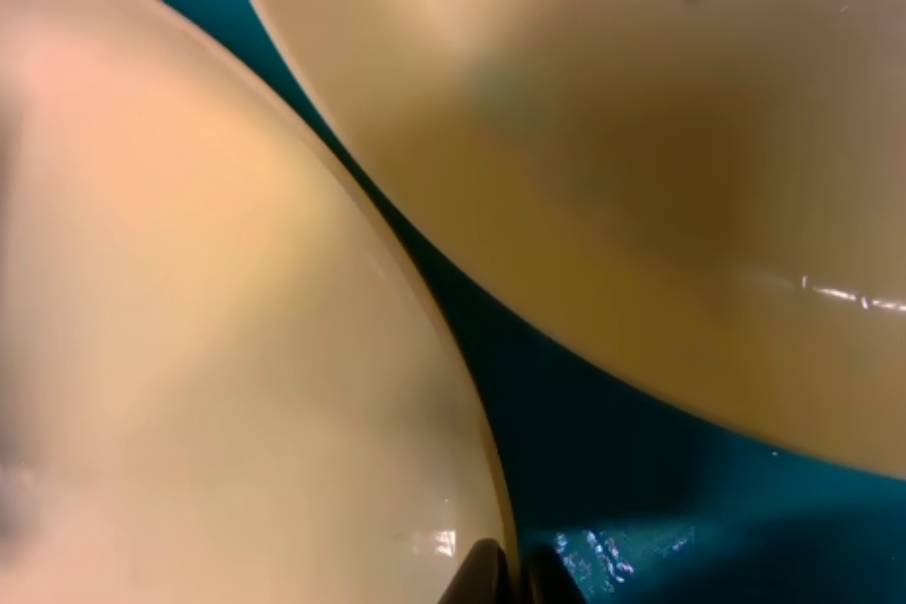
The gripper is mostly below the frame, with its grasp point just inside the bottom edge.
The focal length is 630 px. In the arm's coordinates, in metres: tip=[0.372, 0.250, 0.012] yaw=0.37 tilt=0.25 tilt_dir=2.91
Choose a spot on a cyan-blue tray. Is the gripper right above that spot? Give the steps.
Cyan-blue tray: at (811, 581)
Going straight down, the gripper lands at: (526, 528)
Offset right in the image ≈ 0.046 m
Offset up in the image ≈ -0.003 m
Image right, in the arm's axes = (cos(yaw), sin(yaw)) = (cos(0.37), sin(0.37)) = (0.932, 0.362)
Image up, in the arm's axes = (-sin(yaw), cos(yaw)) = (-0.362, 0.932)
Move = offset right × image right + offset up × image up = 0.046 × (0.932, 0.362) + (-0.003) × (-0.362, 0.932) = (0.044, 0.014) m
New position = tip + move = (0.372, 0.250) + (0.044, 0.014) = (0.416, 0.264) m
Distance to move = √(0.044² + 0.014²) = 0.046 m
Lined up (within 0.02 m)? 0.046 ≥ 0.02, so no
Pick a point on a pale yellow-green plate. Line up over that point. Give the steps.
Pale yellow-green plate: at (187, 348)
Going straight down, the gripper lands at: (526, 528)
Offset right in the image ≈ -0.060 m
Offset up in the image ≈ 0.029 m
Image right, in the arm's axes = (cos(yaw), sin(yaw)) = (cos(0.37), sin(0.37)) = (0.932, 0.362)
Image up, in the arm's axes = (-sin(yaw), cos(yaw)) = (-0.362, 0.932)
Move = offset right × image right + offset up × image up = -0.060 × (0.932, 0.362) + 0.029 × (-0.362, 0.932) = (-0.066, 0.005) m
New position = tip + move = (0.372, 0.250) + (-0.066, 0.005) = (0.306, 0.255) m
Distance to move = √((-0.066)² + 0.005²) = 0.066 m
Already lined up (within 0.02 m)? 0.066 ≥ 0.02, so no
